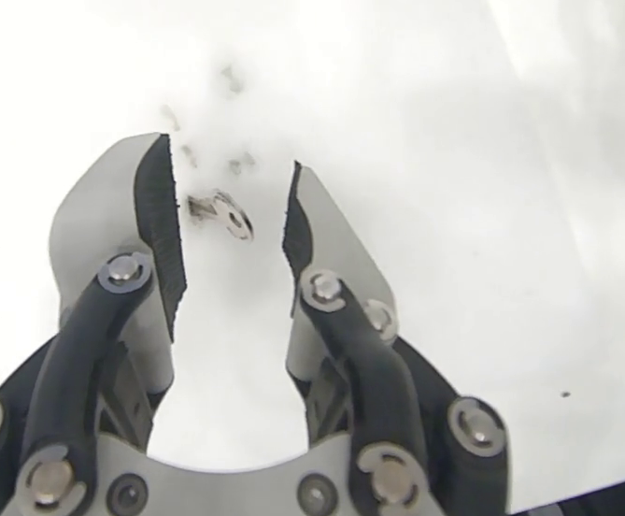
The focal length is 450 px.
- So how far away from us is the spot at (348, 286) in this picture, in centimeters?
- Around 9.3 centimeters.
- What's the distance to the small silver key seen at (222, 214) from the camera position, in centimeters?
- Around 16.6 centimeters.
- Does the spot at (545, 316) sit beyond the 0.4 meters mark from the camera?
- No.
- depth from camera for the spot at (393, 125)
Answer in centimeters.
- Around 15.5 centimeters.
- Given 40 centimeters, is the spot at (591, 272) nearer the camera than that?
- Yes.
